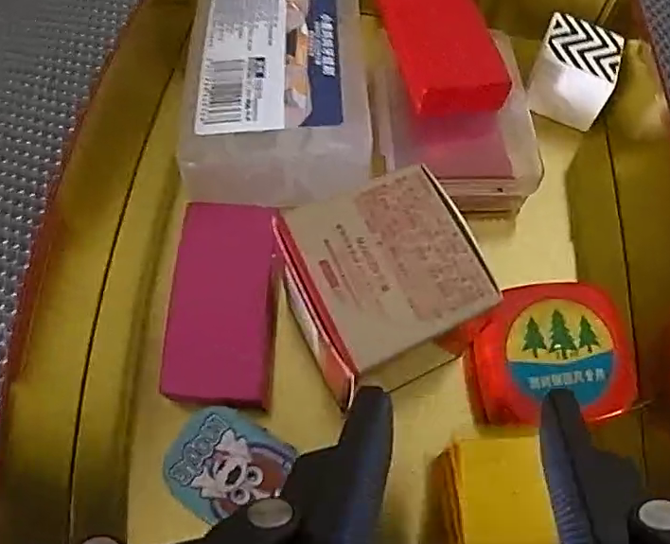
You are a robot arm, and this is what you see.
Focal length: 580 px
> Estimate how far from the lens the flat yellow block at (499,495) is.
The flat yellow block at (499,495) lies at roughly 131mm from the camera.
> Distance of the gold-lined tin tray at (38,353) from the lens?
The camera sees the gold-lined tin tray at (38,353) at a depth of 135mm.
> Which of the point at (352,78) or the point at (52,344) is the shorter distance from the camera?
Of the point at (352,78) and the point at (52,344), nearest the camera position is the point at (52,344).
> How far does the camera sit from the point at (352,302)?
The range from the camera to the point at (352,302) is 135mm.
